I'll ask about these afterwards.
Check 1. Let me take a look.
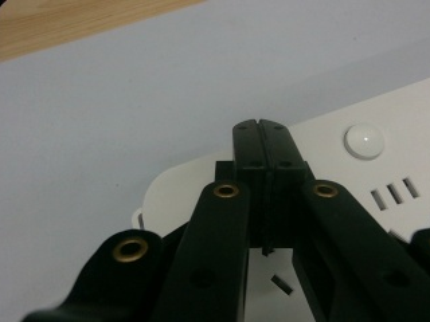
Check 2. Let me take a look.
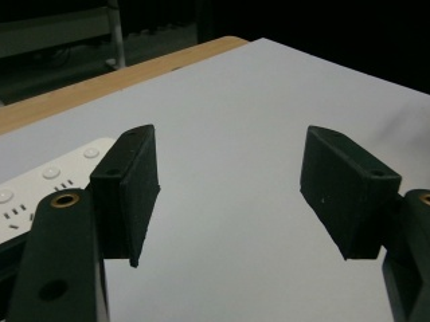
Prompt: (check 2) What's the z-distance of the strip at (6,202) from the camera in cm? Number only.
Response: 23.7

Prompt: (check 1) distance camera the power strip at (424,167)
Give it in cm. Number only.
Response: 10.0

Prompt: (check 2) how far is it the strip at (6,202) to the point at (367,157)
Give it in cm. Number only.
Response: 26.8

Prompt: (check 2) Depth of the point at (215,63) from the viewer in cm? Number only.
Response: 56.0

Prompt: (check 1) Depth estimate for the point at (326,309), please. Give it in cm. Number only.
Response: 6.2

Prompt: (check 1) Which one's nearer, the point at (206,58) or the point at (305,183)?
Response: point at (305,183)

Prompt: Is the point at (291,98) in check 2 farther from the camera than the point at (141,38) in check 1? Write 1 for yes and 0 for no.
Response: 1

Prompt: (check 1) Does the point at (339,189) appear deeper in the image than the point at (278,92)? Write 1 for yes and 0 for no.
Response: 0

